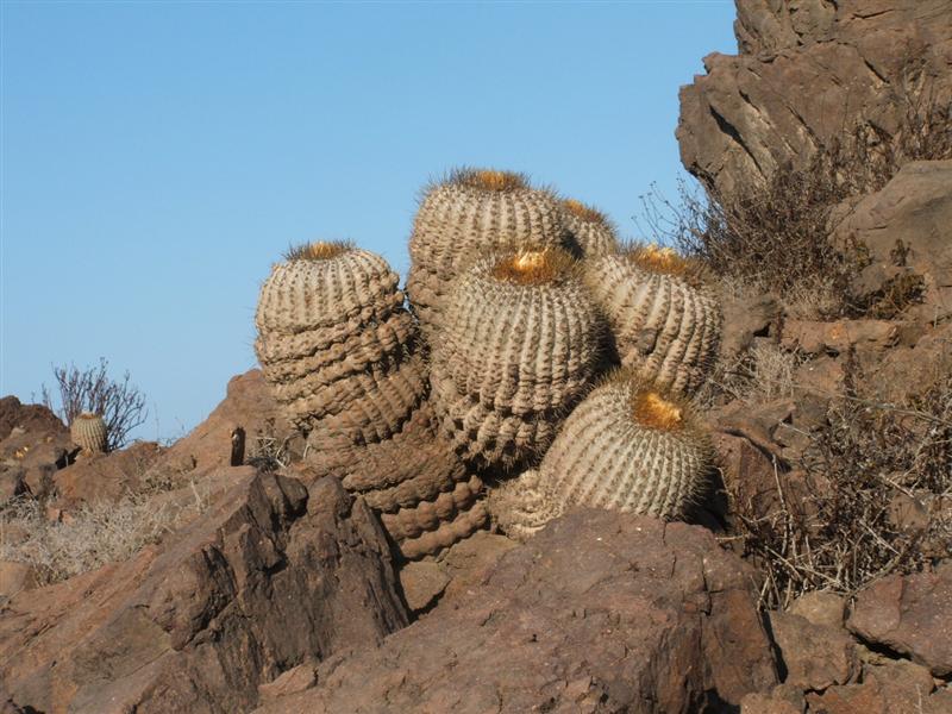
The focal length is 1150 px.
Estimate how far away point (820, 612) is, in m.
5.97
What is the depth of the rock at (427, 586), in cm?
662.3
